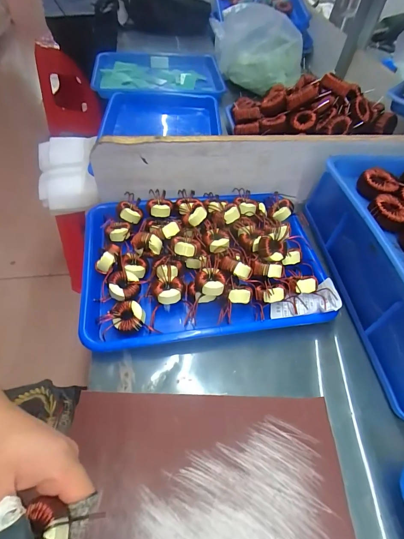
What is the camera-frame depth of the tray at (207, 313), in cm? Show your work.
Edge pixels: (79, 307), (326, 272)
Actual span across the line of sight ≈ 36.4 cm
Span in the image = √((326 - 79)² + (307 - 272)²) = 249 px
Focal length ≈ 310 px
Distance = focal length × actual span / span in the image = 310 × 36.4 / 249 = 45.3 cm
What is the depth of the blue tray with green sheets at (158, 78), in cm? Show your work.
Edge pixels: (91, 75), (221, 75)
Actual span across the line of sight ≈ 33.7 cm
Span in the image = 221 - 91 = 130 px
Distance = focal length × actual span / span in the image = 310 × 33.7 / 130 = 80.4 cm
